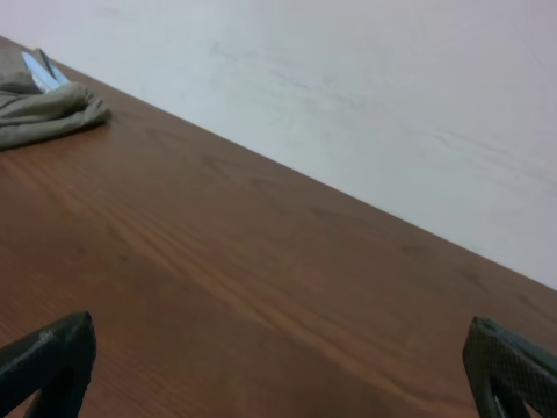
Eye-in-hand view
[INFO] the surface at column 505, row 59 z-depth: 49 cm
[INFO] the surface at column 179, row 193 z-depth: 49 cm
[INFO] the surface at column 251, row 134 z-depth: 67 cm
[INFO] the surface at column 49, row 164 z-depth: 46 cm
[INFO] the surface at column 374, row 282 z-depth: 44 cm
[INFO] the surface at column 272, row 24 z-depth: 59 cm
